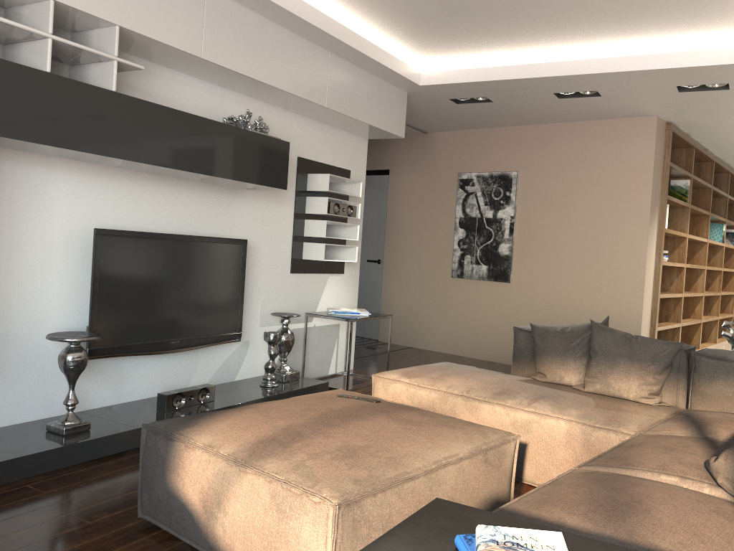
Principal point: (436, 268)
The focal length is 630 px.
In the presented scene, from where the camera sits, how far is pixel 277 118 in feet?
15.2

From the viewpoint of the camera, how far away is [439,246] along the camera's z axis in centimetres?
718

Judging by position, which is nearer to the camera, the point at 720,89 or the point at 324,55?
the point at 324,55

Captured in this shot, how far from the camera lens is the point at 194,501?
6.95ft

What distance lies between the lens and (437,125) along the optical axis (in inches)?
270

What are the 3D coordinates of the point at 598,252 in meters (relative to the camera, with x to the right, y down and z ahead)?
(1.56, -0.16, 6.06)

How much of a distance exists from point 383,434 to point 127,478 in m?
1.35

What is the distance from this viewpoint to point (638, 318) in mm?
5817

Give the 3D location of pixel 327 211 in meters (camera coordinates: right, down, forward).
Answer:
(-0.85, -0.45, 4.89)

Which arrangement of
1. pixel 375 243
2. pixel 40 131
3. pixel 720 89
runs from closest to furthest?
pixel 40 131, pixel 720 89, pixel 375 243

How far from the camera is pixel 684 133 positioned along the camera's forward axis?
20.8ft

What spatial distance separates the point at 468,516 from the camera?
50.5 inches

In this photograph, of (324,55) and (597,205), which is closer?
(324,55)

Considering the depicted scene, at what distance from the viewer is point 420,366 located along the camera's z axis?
3.84 m

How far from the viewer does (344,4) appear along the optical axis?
4138 millimetres

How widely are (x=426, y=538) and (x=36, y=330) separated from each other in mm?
2856

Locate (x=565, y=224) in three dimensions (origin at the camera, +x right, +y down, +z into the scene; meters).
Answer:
(1.28, -0.45, 6.27)

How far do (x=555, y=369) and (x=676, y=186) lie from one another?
4040mm

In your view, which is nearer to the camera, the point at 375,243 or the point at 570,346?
the point at 570,346

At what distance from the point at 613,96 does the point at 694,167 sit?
9.56 feet

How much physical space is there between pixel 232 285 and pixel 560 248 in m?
3.36

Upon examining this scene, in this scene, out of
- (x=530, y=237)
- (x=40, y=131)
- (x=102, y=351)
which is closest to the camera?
(x=40, y=131)

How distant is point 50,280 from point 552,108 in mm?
4243
